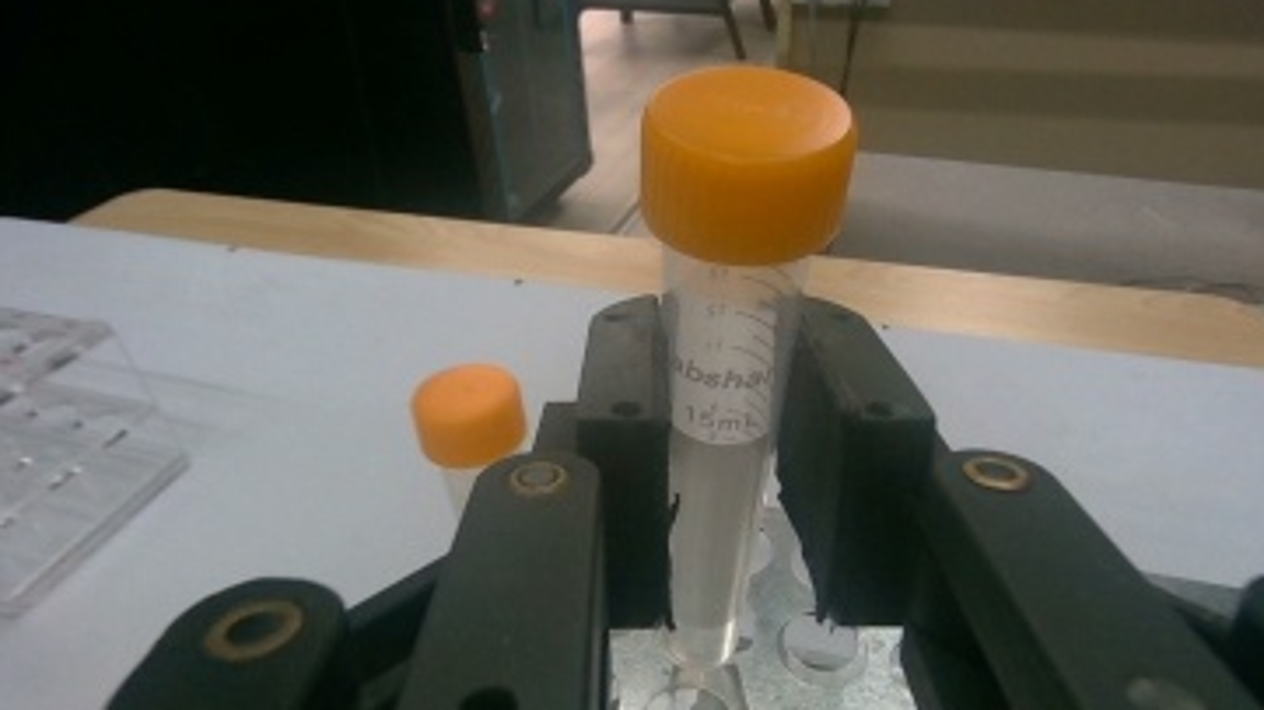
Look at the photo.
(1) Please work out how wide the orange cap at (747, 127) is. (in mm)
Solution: It measures about 17 mm.
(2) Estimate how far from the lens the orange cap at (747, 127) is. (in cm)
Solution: 6.3 cm or so.
